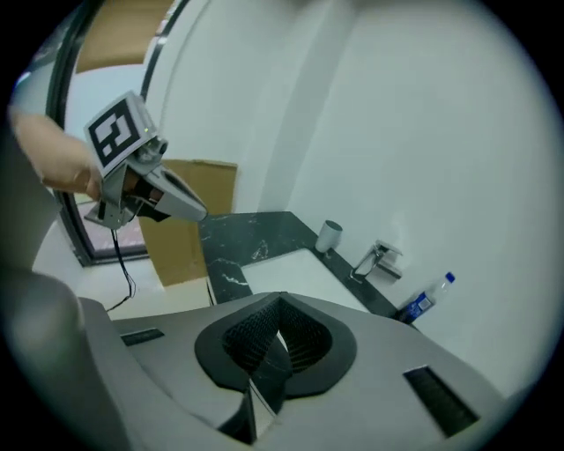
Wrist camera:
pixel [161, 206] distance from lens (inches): 5
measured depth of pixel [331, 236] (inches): 21
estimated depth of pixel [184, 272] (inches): 40
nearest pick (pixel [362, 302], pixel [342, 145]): pixel [362, 302]
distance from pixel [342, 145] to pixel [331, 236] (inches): 17
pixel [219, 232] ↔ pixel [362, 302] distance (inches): 23
